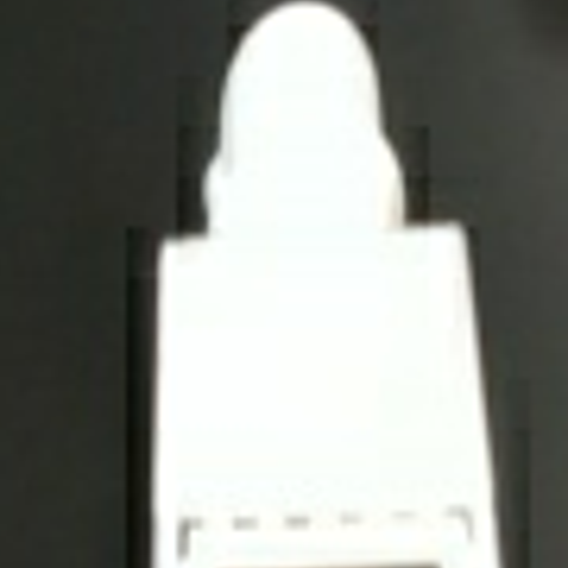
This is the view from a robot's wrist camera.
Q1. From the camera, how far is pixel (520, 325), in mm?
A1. 144 mm

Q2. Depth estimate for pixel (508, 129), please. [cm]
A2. 16 cm

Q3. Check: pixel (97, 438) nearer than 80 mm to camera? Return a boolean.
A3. false

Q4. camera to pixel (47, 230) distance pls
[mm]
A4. 151 mm

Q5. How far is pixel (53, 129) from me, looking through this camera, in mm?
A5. 158 mm

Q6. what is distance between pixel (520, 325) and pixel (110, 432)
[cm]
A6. 6 cm

